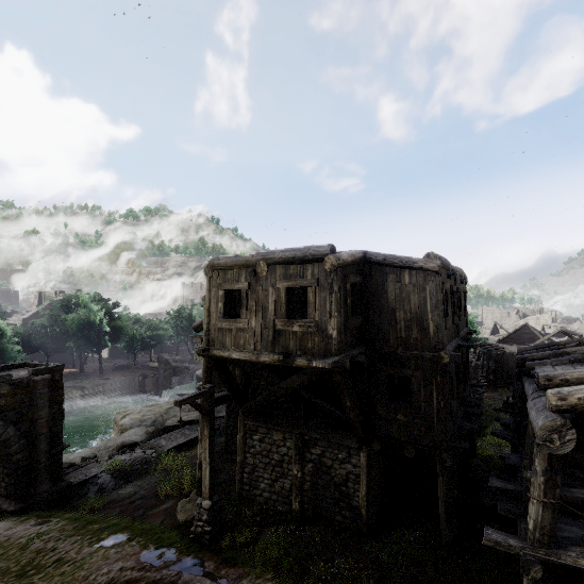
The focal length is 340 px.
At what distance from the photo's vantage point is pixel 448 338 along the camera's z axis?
35.9 feet

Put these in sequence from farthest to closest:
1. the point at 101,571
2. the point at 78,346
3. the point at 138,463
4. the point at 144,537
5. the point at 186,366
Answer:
the point at 186,366 > the point at 78,346 > the point at 138,463 > the point at 144,537 > the point at 101,571

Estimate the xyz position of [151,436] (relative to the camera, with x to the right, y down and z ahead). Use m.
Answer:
(-10.26, 10.64, 24.97)

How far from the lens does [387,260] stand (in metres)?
10.6

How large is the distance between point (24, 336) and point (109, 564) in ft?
168

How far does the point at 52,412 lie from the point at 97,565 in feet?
27.0

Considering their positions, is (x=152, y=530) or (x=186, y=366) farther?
(x=186, y=366)

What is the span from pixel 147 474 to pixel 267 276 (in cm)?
1396

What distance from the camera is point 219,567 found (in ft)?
29.8

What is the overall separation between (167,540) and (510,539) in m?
9.56

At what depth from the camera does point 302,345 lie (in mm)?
9395

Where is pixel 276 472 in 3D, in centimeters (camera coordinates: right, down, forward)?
(-56, 651, 1209)

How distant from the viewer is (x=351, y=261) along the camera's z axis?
9.92 metres

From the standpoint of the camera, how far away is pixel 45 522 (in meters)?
12.5

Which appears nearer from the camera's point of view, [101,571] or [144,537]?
[101,571]

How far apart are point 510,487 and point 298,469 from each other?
6.30 meters

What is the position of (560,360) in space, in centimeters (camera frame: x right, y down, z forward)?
(774, 198, 958)

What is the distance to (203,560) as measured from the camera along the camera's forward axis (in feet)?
30.9

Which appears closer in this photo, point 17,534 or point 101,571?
point 101,571

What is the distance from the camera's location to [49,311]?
1985 inches

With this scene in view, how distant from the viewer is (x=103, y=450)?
23.2m

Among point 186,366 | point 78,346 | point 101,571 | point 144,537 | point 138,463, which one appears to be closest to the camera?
point 101,571

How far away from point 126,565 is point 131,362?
6316 centimetres
